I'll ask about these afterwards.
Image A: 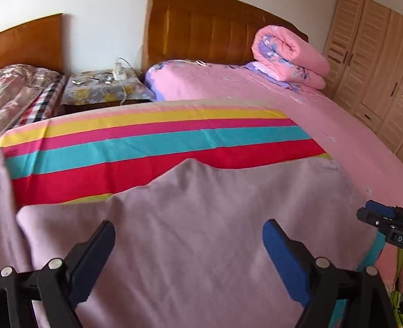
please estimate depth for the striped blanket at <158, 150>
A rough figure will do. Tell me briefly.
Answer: 35 cm from the camera.
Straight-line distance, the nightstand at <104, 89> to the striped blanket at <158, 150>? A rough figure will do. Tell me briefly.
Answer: About 93 cm, straight-line.
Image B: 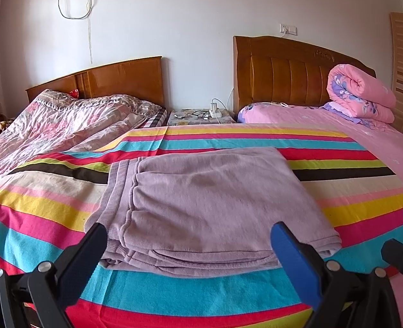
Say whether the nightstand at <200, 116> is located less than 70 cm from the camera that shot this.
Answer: No.
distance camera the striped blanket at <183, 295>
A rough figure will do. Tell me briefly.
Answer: 19 cm from the camera.
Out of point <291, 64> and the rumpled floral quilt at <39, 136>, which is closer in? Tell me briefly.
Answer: The rumpled floral quilt at <39, 136> is the nearer one.
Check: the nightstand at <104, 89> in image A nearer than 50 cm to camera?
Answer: No.
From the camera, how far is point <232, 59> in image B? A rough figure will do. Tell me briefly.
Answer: It's 159 cm away.
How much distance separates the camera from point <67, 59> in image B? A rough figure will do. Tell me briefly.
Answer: Depth: 141 cm.
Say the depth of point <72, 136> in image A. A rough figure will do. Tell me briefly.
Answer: Somewhere near 34 cm.
